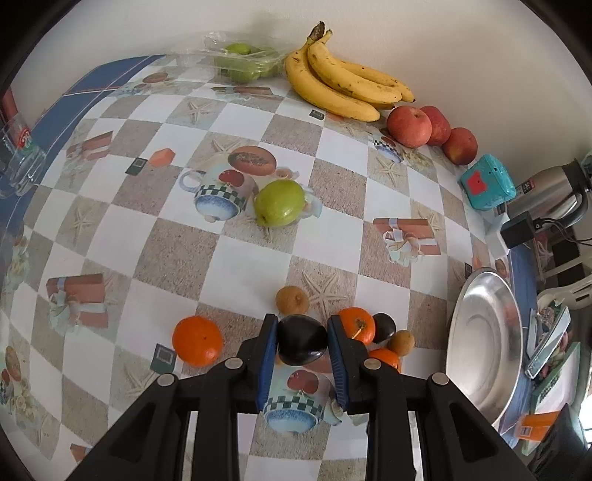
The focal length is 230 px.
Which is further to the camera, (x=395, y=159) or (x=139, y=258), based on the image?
(x=395, y=159)

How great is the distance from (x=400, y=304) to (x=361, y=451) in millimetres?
158

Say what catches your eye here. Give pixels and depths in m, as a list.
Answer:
- dark plum [302, 340]: 0.111 m
- steel plate [481, 333]: 0.236 m
- green fruit [279, 202]: 0.178 m
- small brown fruit [402, 342]: 0.179 m
- bananas [340, 81]: 0.242 m
- teal box [488, 183]: 0.265 m

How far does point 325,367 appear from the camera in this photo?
0.582 feet

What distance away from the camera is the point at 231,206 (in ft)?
0.663

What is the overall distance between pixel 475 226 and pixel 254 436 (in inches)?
16.54

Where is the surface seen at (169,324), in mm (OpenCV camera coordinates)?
(-105, 52, 156)

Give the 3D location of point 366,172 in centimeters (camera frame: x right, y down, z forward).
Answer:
(8.2, -10.7, 25.6)

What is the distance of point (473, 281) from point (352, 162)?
0.209m

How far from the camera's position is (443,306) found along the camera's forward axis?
229 millimetres

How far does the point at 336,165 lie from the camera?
246 mm

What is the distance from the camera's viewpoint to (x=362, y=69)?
254 mm

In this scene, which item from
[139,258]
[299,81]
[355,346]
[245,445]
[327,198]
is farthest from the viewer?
[299,81]

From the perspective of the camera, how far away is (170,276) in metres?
0.168

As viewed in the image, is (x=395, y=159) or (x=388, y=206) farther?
(x=395, y=159)

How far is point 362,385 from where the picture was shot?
0.227ft

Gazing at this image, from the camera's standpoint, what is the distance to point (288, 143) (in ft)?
0.788

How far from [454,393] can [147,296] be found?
208 mm
